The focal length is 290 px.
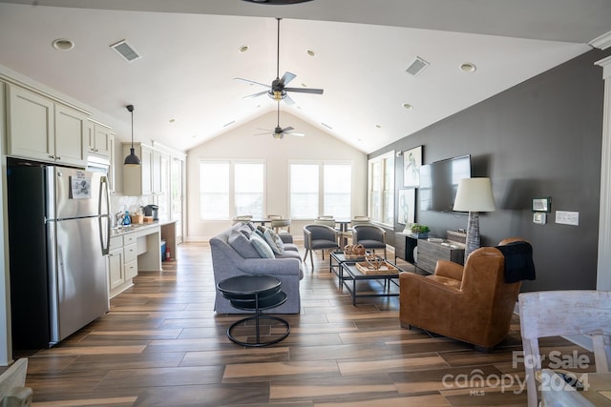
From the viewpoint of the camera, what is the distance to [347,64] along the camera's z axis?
436 cm

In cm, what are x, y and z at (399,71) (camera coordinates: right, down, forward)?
(130, -183, 394)

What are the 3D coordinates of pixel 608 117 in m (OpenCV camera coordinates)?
(2.49, -0.71, 2.35)

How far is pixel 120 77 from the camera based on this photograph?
3.71 meters

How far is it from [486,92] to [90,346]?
17.2 feet

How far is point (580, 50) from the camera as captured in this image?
258cm

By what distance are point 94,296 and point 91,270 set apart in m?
0.30

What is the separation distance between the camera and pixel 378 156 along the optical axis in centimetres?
786

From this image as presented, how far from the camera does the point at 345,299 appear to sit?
3.79 m

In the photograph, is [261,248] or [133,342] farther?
[261,248]

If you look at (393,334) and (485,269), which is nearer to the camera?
(485,269)

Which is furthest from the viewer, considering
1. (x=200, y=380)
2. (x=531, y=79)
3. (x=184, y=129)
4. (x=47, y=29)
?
(x=184, y=129)

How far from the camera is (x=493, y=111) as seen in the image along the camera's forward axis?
3.70 m

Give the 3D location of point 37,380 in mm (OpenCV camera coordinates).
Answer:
(-2050, 1359, 2184)

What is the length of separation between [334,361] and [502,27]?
9.71ft

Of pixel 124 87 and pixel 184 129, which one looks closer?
pixel 124 87

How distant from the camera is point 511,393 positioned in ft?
6.69

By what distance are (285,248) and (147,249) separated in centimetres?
261

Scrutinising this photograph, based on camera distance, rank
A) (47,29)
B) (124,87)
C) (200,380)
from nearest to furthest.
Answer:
(200,380)
(47,29)
(124,87)

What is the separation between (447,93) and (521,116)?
1071 mm

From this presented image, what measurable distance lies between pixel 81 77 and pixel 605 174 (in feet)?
17.9

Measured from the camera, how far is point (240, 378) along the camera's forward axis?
7.18 feet

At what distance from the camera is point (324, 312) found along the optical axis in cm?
340
